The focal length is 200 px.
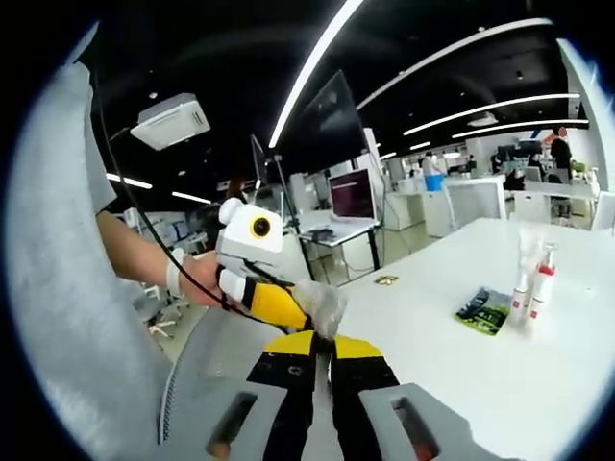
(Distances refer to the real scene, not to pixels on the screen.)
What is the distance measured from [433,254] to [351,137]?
53.4cm

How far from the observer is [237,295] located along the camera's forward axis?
16.1 cm

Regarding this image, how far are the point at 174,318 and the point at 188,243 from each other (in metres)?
2.618

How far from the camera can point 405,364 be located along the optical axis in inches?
11.17

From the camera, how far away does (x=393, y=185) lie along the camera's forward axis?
402.8 cm

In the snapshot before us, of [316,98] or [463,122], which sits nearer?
[316,98]

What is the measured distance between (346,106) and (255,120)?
3028 mm

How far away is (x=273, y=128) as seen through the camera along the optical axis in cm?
336.9

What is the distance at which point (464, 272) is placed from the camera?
49.2cm

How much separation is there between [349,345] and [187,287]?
0.245 metres

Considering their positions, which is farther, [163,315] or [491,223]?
[163,315]

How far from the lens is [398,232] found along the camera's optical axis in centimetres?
360.1

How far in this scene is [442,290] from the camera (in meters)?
0.457

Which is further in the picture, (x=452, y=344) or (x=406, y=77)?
(x=406, y=77)

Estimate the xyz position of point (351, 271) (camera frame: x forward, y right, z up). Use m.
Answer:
(2.209, 0.341, -0.338)

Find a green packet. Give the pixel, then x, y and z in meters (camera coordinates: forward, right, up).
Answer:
(483, 310), at (0.312, 0.351, -0.150)

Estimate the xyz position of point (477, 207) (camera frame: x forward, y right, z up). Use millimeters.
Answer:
(994, 990, 207)

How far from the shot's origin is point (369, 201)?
83.0 cm
